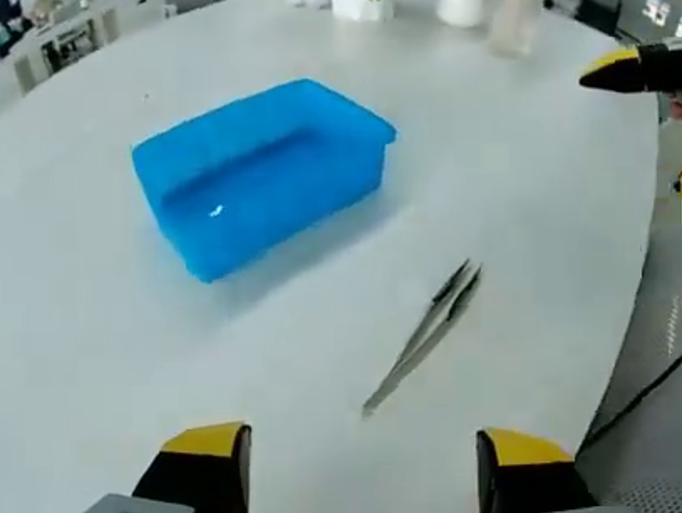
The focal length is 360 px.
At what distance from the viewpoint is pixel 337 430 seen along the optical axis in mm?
178

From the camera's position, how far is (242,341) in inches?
8.29

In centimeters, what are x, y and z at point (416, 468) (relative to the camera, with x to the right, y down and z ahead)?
(3.9, 11.4, 16.3)

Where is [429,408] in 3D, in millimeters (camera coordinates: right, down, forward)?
(49, 86, 184)

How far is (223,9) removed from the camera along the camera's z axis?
0.772m

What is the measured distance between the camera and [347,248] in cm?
25.4

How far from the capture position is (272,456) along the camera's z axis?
6.63 inches

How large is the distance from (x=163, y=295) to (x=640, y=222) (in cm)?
44.9

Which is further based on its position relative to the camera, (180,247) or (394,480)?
(180,247)

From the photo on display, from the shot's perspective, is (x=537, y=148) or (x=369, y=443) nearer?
(x=369, y=443)

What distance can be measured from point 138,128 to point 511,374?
465 mm

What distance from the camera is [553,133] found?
0.364 metres

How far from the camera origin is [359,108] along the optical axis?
26.2 centimetres

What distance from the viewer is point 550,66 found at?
0.530 meters

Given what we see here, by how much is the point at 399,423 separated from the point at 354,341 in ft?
0.187

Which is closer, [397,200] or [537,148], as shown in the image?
[397,200]

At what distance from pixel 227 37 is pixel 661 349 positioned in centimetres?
79.7
